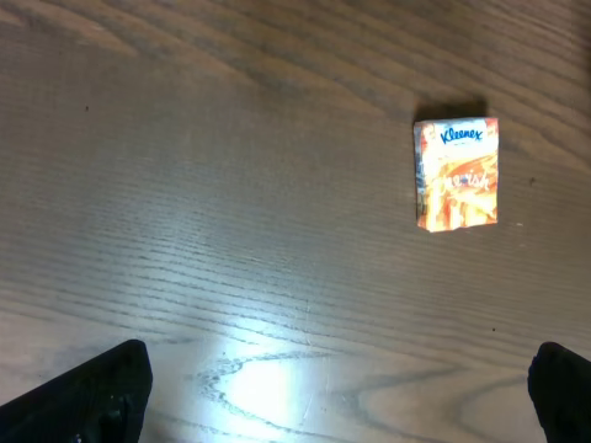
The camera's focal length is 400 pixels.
- How far is the small orange tissue pack from the end of the gripper fingers? Use a full sentence.
- The separation between the fingertips and the small orange tissue pack measures 20.2 cm.
